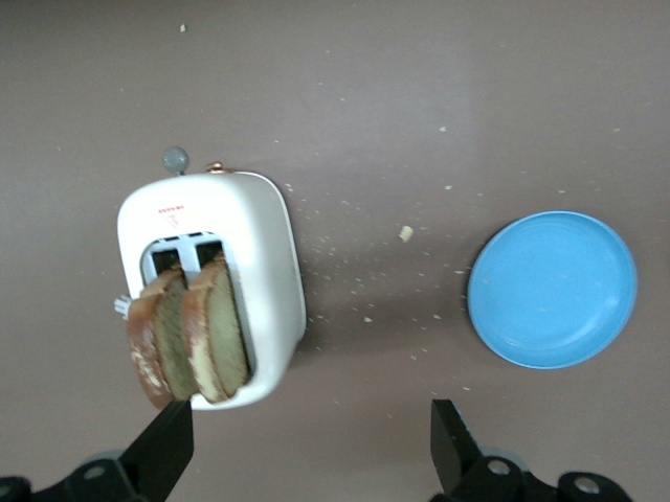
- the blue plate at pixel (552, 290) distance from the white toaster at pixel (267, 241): 36.2 centimetres
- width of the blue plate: 20.2 centimetres
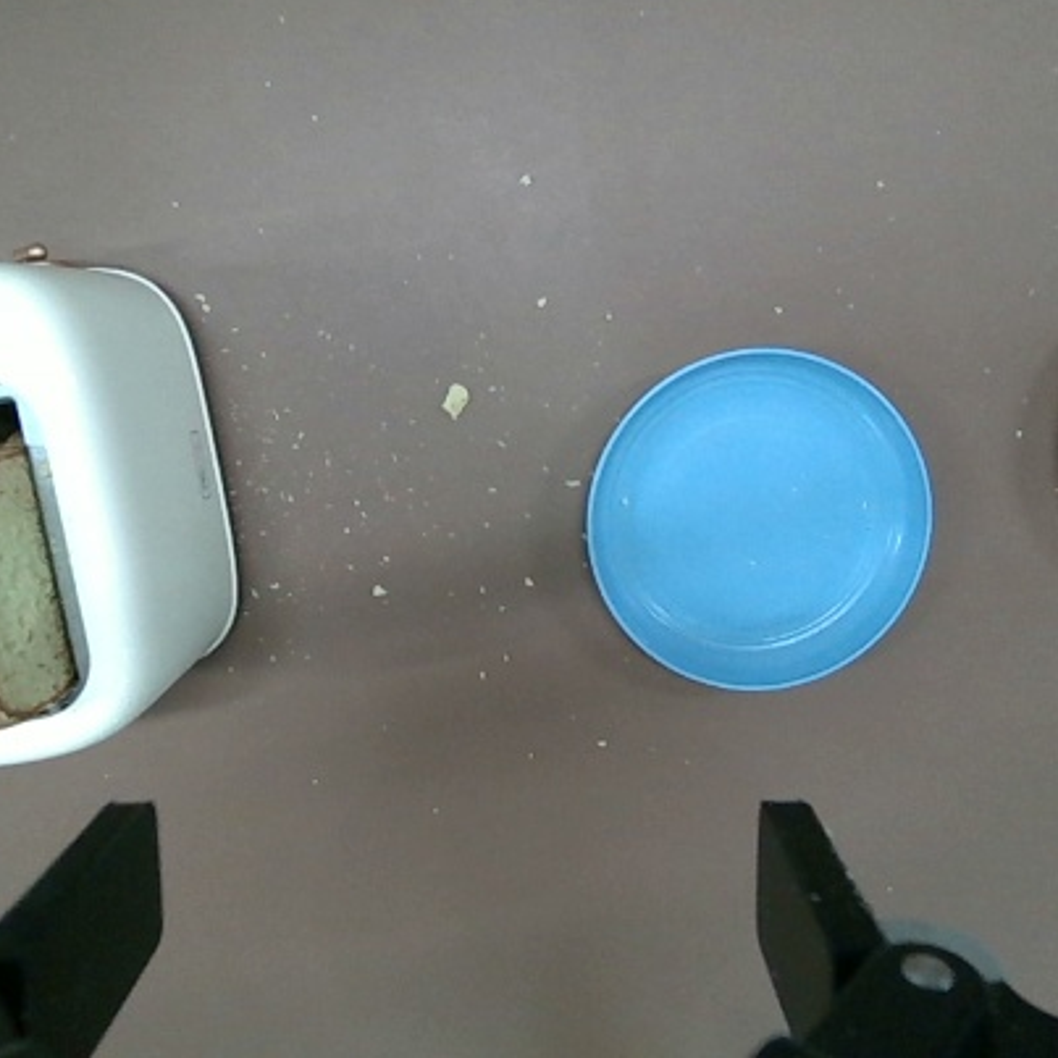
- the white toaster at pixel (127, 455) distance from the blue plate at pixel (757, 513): 34.7 centimetres
